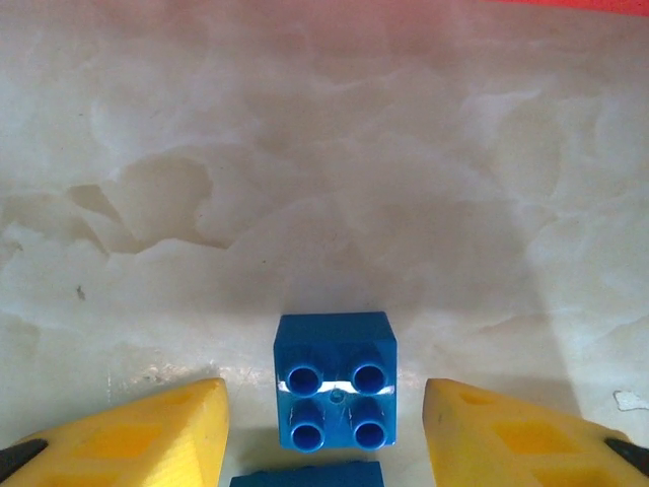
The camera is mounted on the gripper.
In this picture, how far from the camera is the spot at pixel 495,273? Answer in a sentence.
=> It's roughly 0.117 metres from the lens.
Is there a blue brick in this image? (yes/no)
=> yes
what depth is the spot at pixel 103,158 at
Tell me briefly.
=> 0.109 metres or so.
